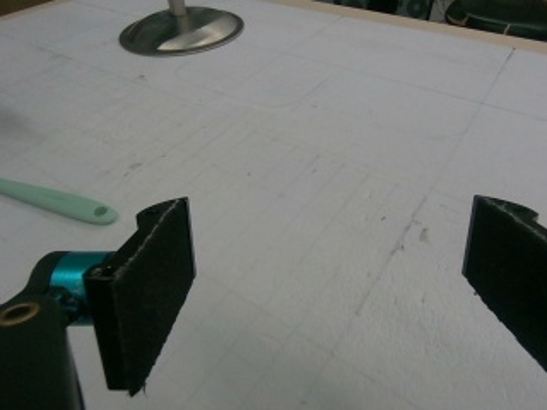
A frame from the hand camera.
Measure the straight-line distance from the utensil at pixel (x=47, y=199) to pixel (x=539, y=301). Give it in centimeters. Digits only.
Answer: 26.3
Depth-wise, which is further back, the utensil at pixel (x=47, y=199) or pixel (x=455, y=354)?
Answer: utensil at pixel (x=47, y=199)
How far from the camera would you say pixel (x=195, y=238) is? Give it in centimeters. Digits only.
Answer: 21.7
